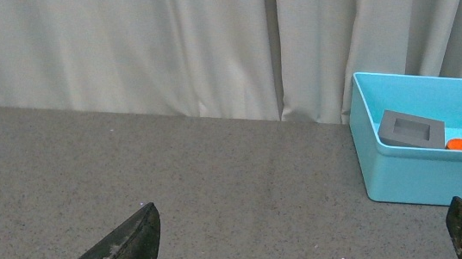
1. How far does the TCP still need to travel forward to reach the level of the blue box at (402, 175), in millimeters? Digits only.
296
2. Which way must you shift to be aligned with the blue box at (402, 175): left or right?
right
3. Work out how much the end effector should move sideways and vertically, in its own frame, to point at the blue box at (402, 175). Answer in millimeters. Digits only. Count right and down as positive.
170, 191
